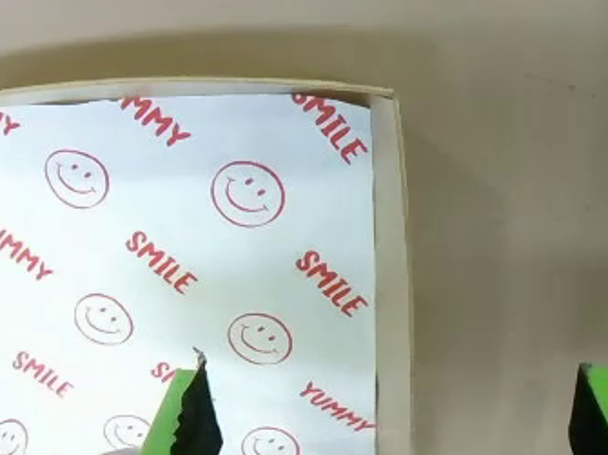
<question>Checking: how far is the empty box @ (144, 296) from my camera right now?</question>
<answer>17.0 centimetres</answer>
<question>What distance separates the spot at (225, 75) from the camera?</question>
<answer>14.1 centimetres</answer>
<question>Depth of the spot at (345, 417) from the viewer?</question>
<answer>18.0 centimetres</answer>
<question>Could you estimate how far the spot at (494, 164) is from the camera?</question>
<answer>14.2 centimetres</answer>
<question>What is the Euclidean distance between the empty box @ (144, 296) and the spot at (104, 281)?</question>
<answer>1.1 centimetres</answer>
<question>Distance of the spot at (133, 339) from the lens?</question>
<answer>17.8 centimetres</answer>
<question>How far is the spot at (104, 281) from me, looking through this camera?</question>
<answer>16.9 centimetres</answer>
